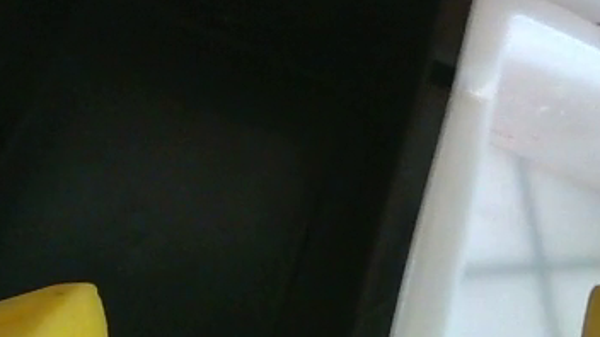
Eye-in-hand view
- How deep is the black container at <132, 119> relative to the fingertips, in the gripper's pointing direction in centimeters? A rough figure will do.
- about 12 cm
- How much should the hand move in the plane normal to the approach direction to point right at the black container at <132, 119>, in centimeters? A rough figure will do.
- 7 cm to the left, then 4 cm down
